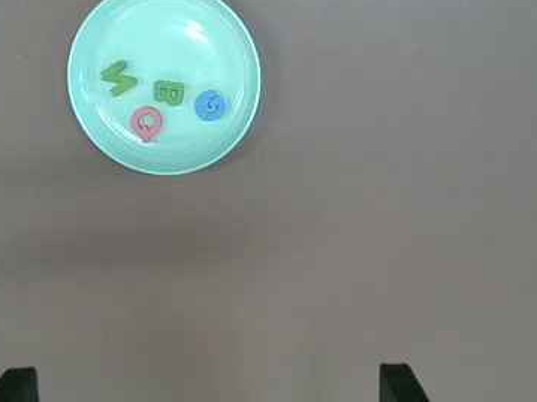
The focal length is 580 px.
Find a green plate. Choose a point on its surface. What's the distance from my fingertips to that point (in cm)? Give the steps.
Where the fingertips would meet: pixel (209, 375), depth ~ 16.4 cm
Green plate: pixel (162, 65), depth ~ 61.1 cm
Ahead = object depth - fingertip depth = 61.1 - 16.4 = 44.7 cm
Right of the fingertips ~ -7.9 cm
Down from the fingertips ~ -16.6 cm
Distance = sqrt(ahead**2 + right**2 + down**2) = sqrt(44.7**2 + (-7.9)**2 + (-16.6)**2) = 48.3 cm
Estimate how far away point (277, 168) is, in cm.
63.5
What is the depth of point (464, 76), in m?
0.61
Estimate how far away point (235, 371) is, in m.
0.69
